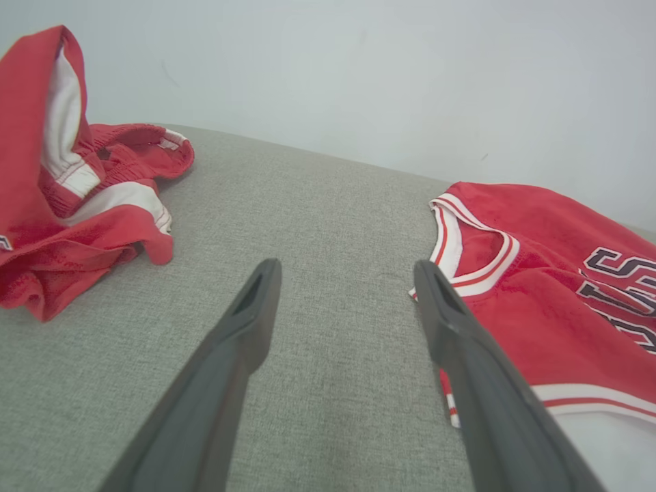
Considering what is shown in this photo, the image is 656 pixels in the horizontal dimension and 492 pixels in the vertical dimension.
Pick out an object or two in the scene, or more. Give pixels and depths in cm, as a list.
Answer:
- garment (580, 322): 21.4 cm

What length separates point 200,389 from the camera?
0.065 metres

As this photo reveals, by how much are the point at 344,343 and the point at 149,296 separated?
12.2cm

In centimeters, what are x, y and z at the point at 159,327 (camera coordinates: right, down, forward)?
(-9.6, 4.7, 18.6)

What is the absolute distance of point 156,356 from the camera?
0.571ft

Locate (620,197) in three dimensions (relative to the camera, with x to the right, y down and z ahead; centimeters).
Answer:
(57.8, -9.6, 62.2)

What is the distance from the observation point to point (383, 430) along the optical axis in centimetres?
16.3

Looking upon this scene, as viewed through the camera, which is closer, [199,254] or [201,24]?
[199,254]

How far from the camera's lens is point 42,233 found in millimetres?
179

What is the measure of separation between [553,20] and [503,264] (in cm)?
47.1

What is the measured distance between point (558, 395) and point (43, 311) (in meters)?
0.293

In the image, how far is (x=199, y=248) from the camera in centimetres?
24.0

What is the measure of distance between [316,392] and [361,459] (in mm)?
39

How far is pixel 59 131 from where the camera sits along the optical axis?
0.188m

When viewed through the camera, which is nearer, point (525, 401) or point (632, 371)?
point (525, 401)

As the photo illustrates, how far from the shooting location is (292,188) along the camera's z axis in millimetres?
331

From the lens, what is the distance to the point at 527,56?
51.5 centimetres

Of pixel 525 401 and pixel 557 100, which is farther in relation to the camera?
pixel 557 100
